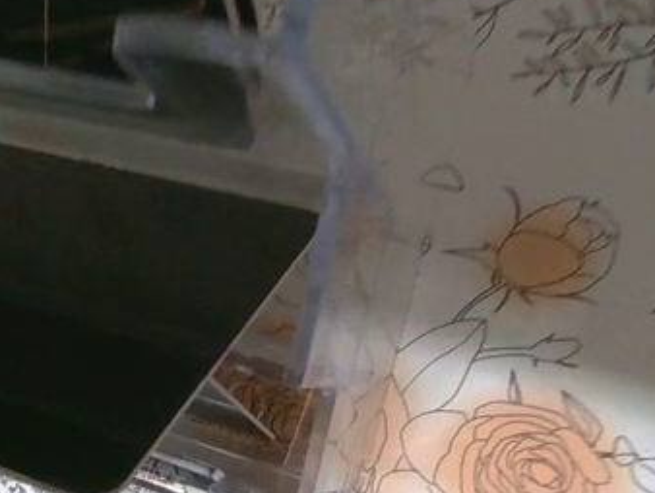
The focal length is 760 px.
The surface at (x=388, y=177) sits 5.6in from the camera.
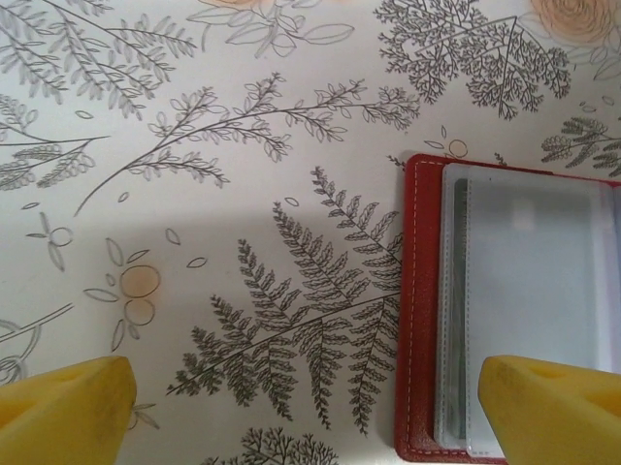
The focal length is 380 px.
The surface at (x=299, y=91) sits 5.6in from the camera.
